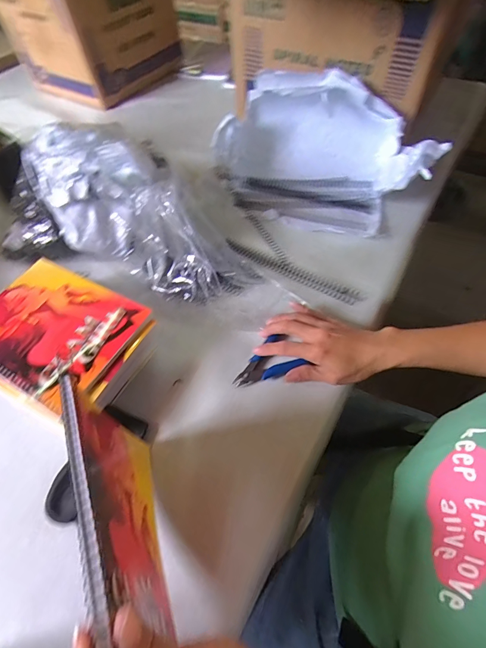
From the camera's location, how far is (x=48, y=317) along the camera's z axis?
1.345 feet

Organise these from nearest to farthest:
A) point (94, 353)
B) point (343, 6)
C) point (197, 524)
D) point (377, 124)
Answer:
point (197, 524)
point (94, 353)
point (343, 6)
point (377, 124)

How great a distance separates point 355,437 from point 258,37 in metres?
0.647

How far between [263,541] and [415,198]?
53.1 centimetres

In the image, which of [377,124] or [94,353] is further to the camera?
[377,124]

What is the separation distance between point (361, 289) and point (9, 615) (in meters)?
0.516

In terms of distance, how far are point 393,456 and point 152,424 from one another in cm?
29.0

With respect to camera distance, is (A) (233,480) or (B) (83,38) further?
(B) (83,38)

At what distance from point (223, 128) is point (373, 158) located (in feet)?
0.855

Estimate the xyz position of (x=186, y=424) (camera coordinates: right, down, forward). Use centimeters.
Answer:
(-6.5, 11.6, 39.3)

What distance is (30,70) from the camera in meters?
0.858

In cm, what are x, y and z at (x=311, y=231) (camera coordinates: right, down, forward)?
(10.7, -14.6, 54.0)

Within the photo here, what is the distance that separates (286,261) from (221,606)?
1.344 feet

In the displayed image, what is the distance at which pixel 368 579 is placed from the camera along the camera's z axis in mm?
349

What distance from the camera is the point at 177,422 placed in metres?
0.395

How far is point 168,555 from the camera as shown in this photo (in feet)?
1.033

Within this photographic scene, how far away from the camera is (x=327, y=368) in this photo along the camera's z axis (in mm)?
386

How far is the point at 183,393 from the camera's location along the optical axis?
1.366 feet

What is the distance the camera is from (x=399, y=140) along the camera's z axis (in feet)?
1.755

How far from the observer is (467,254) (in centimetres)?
142.9

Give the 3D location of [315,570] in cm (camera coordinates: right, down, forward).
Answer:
(9.3, 31.3, 43.6)

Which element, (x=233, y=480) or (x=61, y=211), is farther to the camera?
(x=61, y=211)

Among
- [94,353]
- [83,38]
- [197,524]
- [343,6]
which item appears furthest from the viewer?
[83,38]
